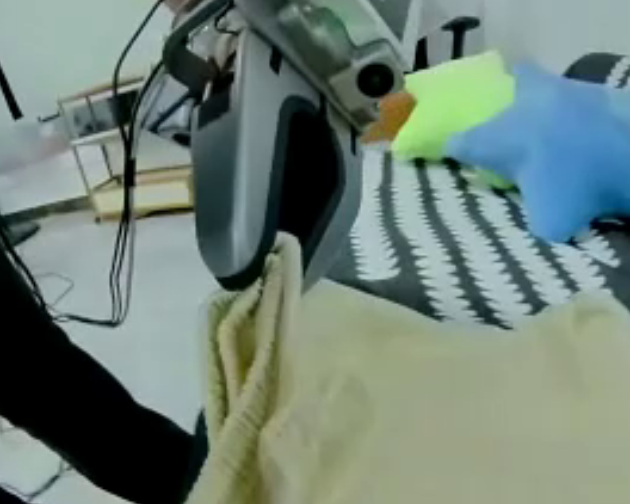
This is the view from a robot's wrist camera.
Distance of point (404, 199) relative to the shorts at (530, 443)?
They're about 0.450 m apart.
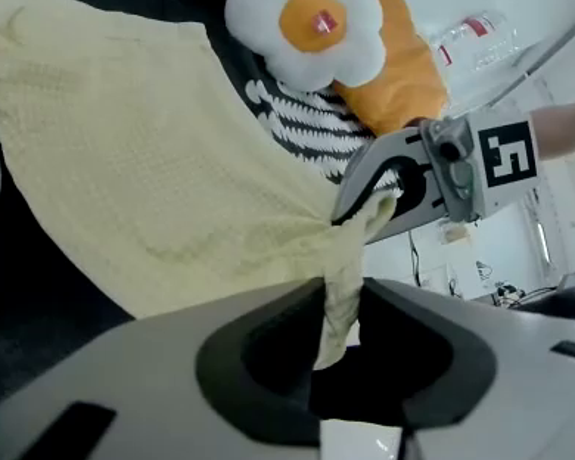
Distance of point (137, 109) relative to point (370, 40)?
They're about 0.429 m apart.
